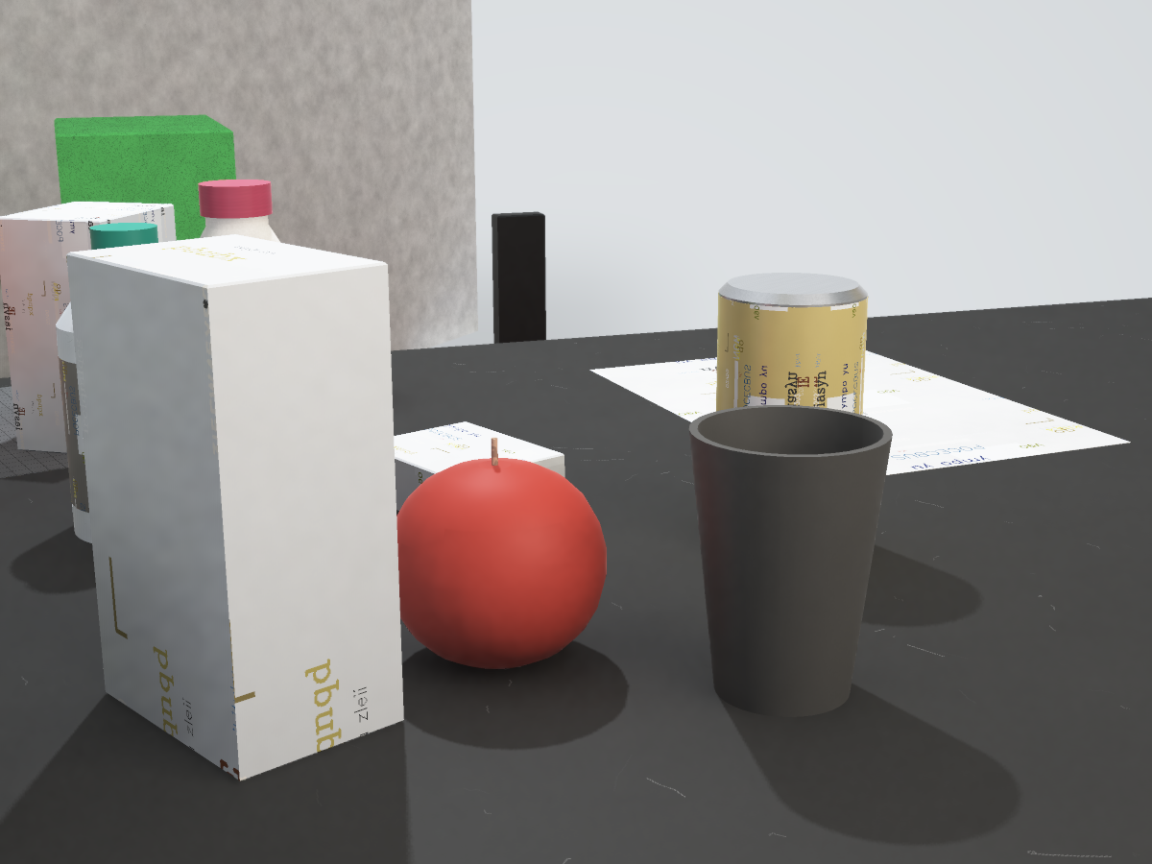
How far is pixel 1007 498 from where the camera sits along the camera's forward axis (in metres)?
0.786

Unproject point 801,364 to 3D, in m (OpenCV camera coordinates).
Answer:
(0.097, -0.029, 0.665)

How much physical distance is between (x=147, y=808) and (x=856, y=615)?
24.5 centimetres

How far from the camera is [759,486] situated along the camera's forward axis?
1.685ft

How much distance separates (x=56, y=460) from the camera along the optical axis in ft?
2.821

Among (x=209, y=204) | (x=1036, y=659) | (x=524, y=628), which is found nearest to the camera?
(x=524, y=628)

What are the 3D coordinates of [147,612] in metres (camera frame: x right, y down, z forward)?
(-0.145, 0.061, 0.525)

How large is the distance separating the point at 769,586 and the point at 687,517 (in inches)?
9.17

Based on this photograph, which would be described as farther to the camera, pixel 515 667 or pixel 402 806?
pixel 515 667

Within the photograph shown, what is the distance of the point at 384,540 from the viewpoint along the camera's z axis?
0.518 meters

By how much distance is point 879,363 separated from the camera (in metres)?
1.091

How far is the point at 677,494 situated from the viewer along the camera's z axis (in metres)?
0.794

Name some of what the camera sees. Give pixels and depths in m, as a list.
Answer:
- cup (786, 549): 0.519 m

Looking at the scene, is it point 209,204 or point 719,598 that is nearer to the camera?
point 719,598

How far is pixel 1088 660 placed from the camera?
1.930 feet

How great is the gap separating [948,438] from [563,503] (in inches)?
15.81

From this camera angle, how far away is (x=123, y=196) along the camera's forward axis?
8.025 feet

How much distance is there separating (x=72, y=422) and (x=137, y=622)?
211 millimetres
